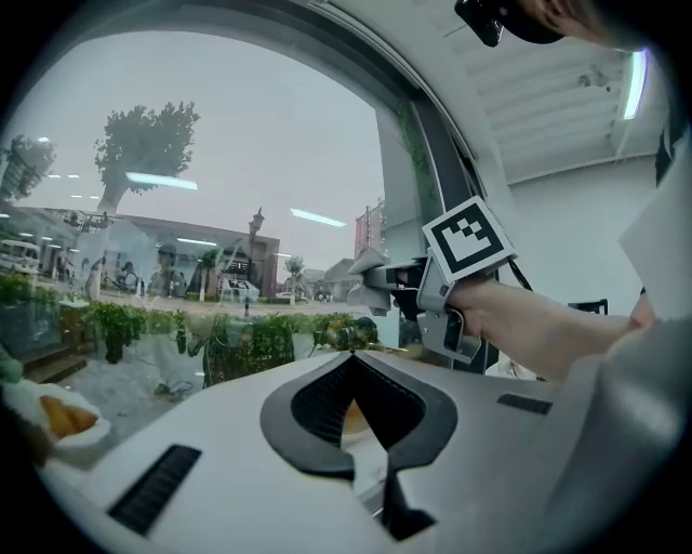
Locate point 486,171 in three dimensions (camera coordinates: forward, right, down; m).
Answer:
(1.110, 1.313, -0.967)

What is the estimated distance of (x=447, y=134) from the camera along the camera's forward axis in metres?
0.61

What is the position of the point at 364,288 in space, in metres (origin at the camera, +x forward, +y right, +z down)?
(0.243, 0.026, 0.023)

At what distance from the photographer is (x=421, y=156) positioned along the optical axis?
686mm

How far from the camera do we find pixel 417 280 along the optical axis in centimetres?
18.5

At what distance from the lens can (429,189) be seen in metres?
0.65

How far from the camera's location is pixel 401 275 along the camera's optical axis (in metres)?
0.20

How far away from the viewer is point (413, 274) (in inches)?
7.32

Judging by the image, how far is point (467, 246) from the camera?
0.419ft

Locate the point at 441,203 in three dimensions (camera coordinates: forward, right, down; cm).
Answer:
(61.0, 40.3, -29.8)

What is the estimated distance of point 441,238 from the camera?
0.14m

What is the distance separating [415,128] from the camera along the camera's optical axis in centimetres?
70.8

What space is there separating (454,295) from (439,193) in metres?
0.68
